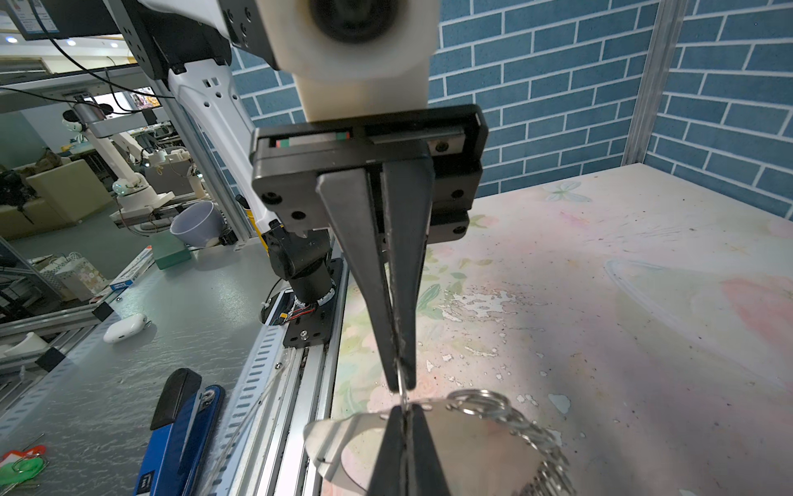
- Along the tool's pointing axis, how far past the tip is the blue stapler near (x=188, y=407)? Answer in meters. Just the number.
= 0.148
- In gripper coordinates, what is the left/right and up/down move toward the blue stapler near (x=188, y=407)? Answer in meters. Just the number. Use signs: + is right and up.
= -0.244, -0.196
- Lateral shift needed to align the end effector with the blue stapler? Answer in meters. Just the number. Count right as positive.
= -0.244
